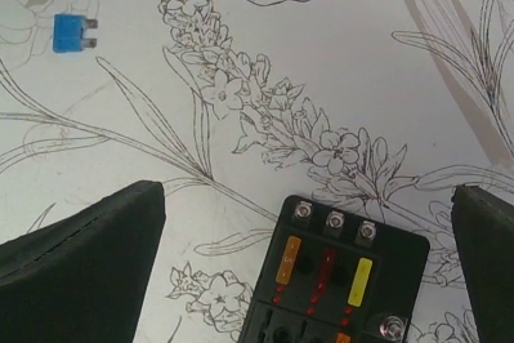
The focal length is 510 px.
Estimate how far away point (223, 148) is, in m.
0.24
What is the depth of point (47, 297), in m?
0.09
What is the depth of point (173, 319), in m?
0.23
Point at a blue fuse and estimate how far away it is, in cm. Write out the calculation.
Pixel: (70, 27)
Edges: (75, 14), (75, 50)
Size in the image = 50 − 14 = 36 px
Real size ≈ 1.8 cm
Depth = focal length × real size ÷ size in the image = 510 × 1.8 ÷ 36 = 25.5 cm
